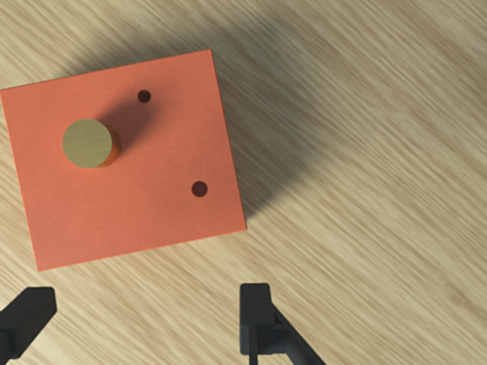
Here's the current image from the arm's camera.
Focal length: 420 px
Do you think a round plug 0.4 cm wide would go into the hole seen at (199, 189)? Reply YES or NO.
YES
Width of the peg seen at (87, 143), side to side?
1.6 cm
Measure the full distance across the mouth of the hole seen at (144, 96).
0.5 cm
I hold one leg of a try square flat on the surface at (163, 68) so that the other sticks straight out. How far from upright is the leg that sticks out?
0 degrees
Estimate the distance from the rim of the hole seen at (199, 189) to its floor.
0.6 cm
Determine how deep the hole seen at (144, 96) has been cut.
1.0 cm
